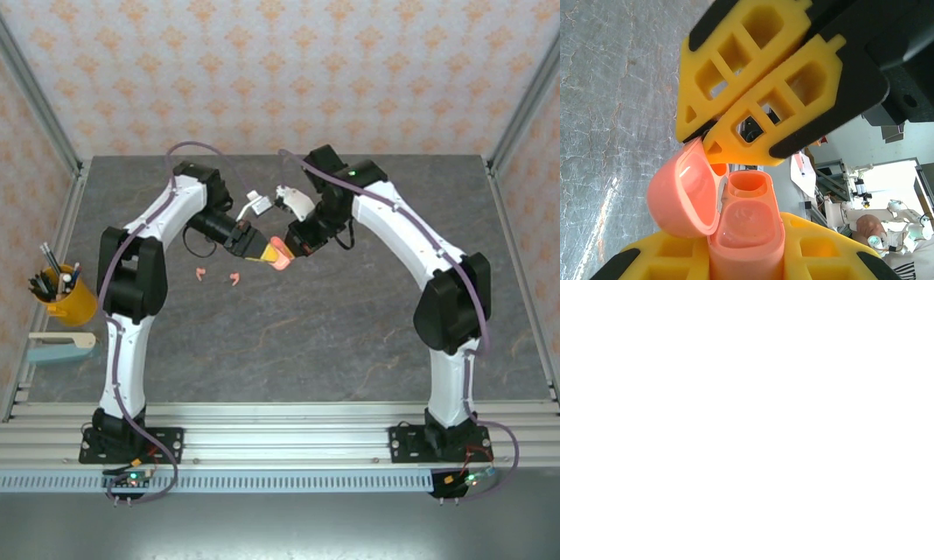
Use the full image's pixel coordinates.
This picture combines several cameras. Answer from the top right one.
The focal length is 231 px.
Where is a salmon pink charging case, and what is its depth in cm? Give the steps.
Position in the image: (747, 233)
Edges: (671, 158), (783, 268)
Apparent size = sqrt((783 - 671)^2 + (268 - 158)^2) = 157 px
True size ≈ 4.0 cm
Depth = focal length * true size / apparent size = 231 * 4.0 / 157 = 5.9 cm
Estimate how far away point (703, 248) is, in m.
0.063
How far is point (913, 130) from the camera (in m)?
3.171
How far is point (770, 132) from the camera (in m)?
0.073
